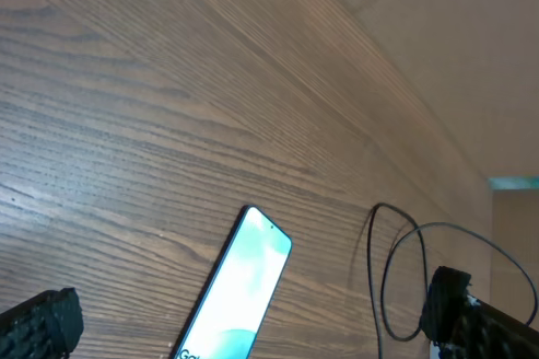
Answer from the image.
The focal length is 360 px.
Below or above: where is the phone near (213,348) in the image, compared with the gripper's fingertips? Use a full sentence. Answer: The phone near (213,348) appears below the gripper's fingertips in the image.
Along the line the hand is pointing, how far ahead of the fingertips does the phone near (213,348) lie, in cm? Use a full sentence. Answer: The remaining forward travel before the fingers are even with the phone is 13.8 centimetres.
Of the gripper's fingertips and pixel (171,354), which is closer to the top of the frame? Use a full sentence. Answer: The gripper's fingertips are nearer the top of the frame than pixel (171,354).
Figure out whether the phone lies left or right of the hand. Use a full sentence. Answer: The phone is positioned to the gripper's left.
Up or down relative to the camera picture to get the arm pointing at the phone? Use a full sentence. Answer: Aiming the end effector at the phone requires, in the camera image, a move down.
